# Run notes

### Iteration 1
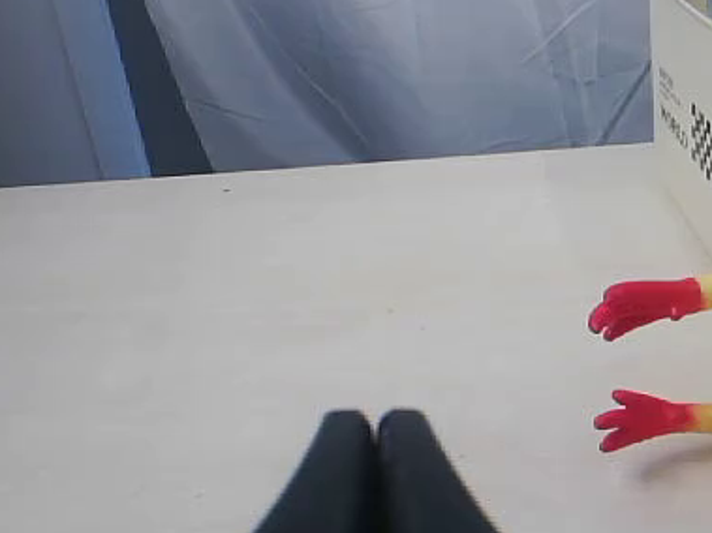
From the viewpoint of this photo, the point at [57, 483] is 42.4 centimeters away.

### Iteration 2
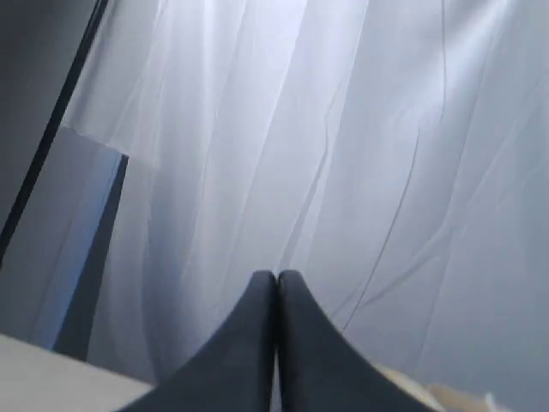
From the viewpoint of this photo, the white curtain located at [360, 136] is 83.1 centimeters away.
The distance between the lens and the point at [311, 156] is 83.3 centimeters.
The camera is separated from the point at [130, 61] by 87.5 centimeters.

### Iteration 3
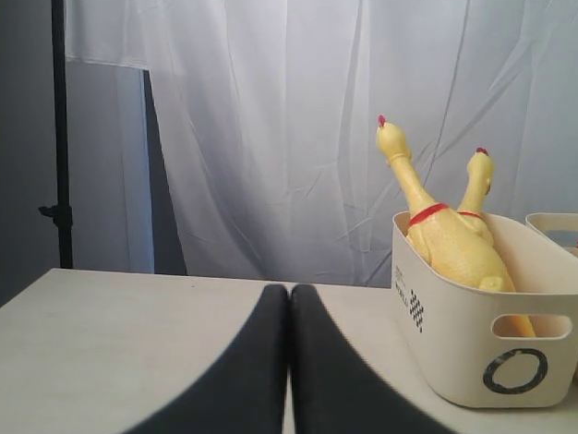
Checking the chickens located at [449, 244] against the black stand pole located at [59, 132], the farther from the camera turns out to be the black stand pole.
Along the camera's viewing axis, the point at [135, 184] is 107.2 centimeters out.
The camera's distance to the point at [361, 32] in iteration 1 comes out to 84.0 centimeters.
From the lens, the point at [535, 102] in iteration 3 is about 76.3 centimeters away.
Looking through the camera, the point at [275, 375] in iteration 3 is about 7.7 centimeters away.
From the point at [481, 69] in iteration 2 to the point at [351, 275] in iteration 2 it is 47.2 centimeters.
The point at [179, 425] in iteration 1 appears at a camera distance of 45.0 centimeters.
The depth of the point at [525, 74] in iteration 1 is 81.7 centimeters.
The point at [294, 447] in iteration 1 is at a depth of 42.5 centimeters.
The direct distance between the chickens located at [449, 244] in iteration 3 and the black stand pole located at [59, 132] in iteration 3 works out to 65.0 centimeters.
